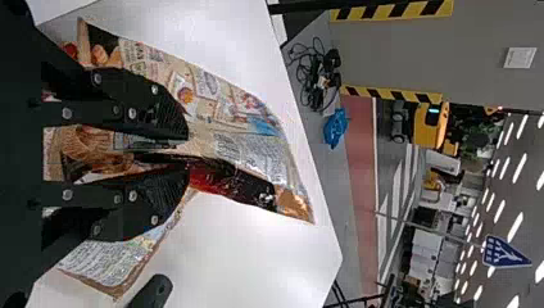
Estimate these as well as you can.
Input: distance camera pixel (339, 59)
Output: 214.3 centimetres.
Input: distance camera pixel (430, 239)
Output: 802.4 centimetres.
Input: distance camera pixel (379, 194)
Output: 469.7 centimetres.
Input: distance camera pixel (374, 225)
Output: 484.8 centimetres.
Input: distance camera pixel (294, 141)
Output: 61.7 centimetres.
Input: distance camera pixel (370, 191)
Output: 416.8 centimetres.
